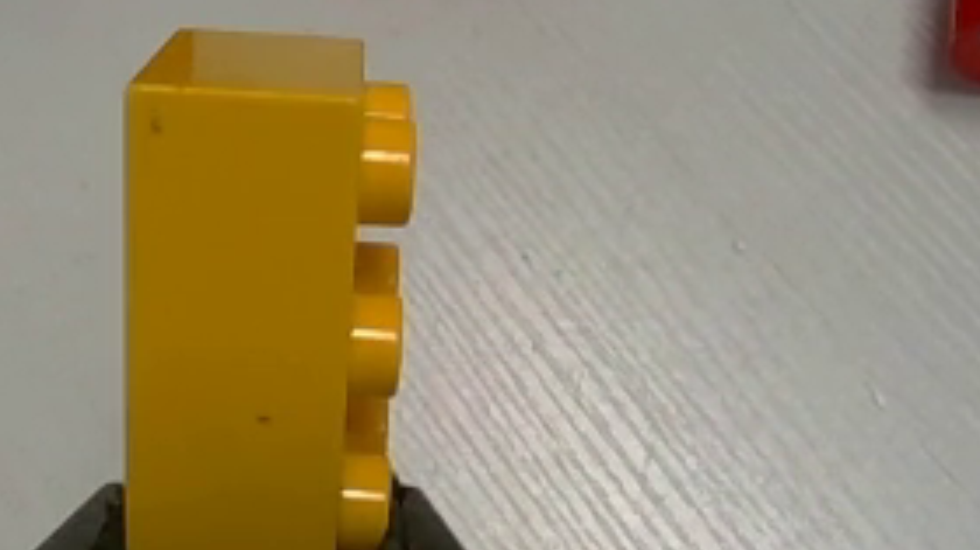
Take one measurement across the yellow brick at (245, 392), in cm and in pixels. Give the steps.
Actual span: about 2.4 cm
Edges: (127, 392), (397, 392)
Apparent span = 397 - 127 = 270 px
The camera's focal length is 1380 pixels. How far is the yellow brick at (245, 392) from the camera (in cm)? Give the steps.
Distance from the camera = focal length * actual span / apparent span = 1380 * 2.4 / 270 = 12.3 cm
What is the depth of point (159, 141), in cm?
11.1
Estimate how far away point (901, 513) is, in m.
0.29
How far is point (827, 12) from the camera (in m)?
0.33
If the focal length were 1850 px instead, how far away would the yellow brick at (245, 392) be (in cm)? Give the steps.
Distance from the camera = focal length * actual span / apparent span = 1850 * 2.4 / 270 = 16.4 cm
